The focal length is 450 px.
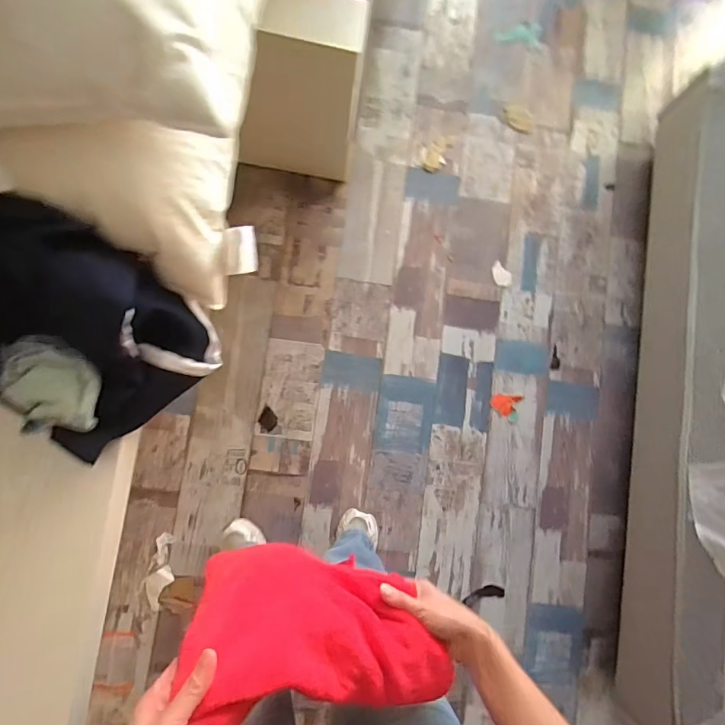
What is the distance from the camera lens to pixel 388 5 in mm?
1262

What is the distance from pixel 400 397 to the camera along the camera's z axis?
1.250 m

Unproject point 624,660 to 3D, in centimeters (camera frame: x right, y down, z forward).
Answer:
(67.6, 77.0, 110.2)

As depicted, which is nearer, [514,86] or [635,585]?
[635,585]

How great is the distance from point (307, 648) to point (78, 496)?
316mm

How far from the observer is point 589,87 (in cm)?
128.8

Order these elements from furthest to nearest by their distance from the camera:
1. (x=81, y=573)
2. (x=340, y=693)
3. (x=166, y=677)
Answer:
1. (x=81, y=573)
2. (x=340, y=693)
3. (x=166, y=677)

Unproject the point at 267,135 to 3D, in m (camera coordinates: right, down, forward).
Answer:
(-0.242, -0.580, 1.182)

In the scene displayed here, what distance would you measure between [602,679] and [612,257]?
1.169 m

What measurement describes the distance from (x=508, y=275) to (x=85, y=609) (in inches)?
47.42

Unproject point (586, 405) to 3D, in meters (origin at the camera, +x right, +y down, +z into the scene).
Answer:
(0.648, 0.126, 1.264)

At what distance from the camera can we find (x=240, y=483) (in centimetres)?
120.7

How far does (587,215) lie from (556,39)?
49.7 cm

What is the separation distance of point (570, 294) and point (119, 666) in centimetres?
155.3

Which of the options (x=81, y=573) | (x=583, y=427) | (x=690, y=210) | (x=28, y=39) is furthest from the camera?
(x=583, y=427)

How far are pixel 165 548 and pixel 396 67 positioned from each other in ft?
4.743

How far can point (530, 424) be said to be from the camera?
1.251 metres

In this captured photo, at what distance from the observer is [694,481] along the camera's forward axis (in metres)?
0.935

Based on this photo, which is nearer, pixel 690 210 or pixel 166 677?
pixel 166 677

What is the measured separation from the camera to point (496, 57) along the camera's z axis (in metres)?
1.288

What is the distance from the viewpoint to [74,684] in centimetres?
51.7

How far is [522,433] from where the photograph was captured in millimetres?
1249

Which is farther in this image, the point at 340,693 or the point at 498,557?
the point at 498,557
